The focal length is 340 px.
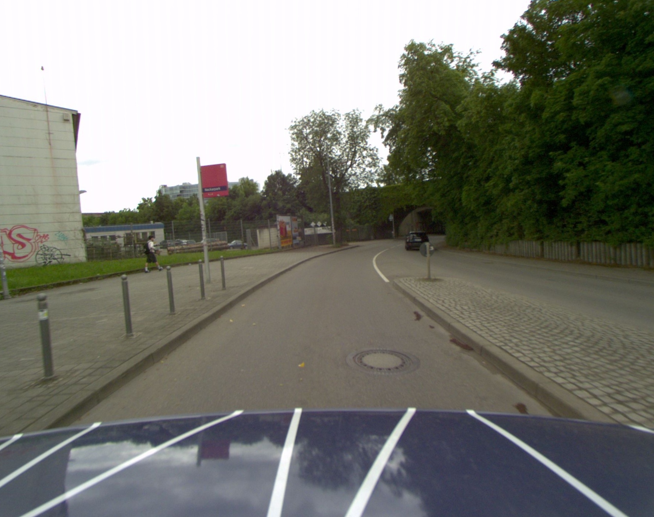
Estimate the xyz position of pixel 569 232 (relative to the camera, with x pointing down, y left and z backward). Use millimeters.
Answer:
(-1077, -9594, -14302)

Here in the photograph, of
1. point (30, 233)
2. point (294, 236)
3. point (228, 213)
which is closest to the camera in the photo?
point (30, 233)

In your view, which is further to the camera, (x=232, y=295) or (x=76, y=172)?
(x=76, y=172)

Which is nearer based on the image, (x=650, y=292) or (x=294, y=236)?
(x=650, y=292)

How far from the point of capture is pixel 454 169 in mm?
23392

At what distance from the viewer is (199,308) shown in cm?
725

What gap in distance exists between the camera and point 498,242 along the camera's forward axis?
19.6 metres

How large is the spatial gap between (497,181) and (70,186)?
22.8 m

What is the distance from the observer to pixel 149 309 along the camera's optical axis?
747 cm

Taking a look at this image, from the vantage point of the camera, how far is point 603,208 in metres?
11.9

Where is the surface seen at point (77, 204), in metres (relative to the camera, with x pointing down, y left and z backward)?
(-3.05, 14.09, -17.60)

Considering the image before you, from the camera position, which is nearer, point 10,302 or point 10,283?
point 10,302

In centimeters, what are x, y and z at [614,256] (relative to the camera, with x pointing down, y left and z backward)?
(-10, -980, -1250)

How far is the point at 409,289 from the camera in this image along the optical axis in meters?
8.84

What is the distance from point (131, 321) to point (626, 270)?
14.4m

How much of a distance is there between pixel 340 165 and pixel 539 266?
71.6 ft

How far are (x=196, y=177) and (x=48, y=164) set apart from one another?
13.1 metres

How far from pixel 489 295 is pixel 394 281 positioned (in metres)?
3.47

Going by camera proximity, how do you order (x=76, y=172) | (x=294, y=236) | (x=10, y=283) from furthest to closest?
(x=294, y=236)
(x=76, y=172)
(x=10, y=283)

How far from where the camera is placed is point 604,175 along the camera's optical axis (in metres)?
11.3

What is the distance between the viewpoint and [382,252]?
26.4 metres

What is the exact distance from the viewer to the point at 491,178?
20.7 metres

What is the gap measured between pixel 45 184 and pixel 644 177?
987 inches
